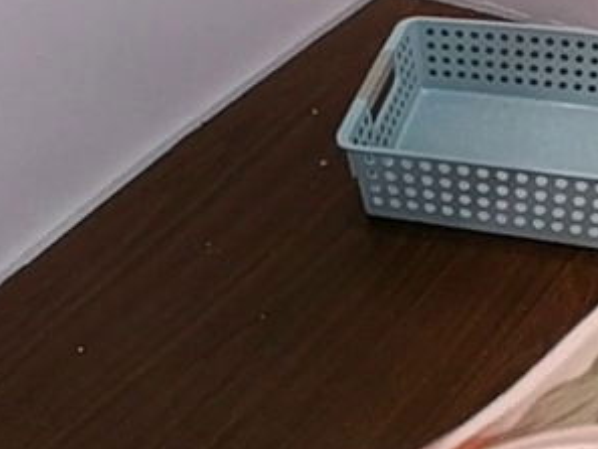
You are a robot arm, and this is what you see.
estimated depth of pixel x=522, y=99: 649 millimeters
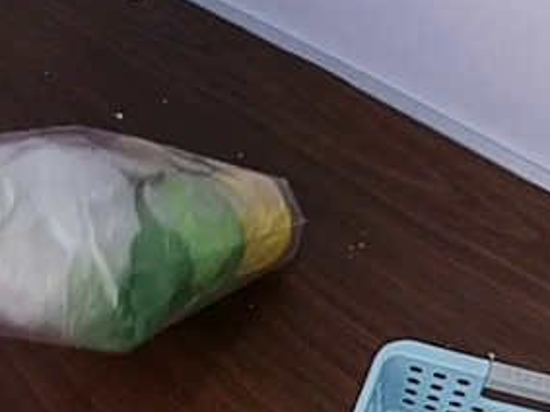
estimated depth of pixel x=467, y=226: 523 millimeters
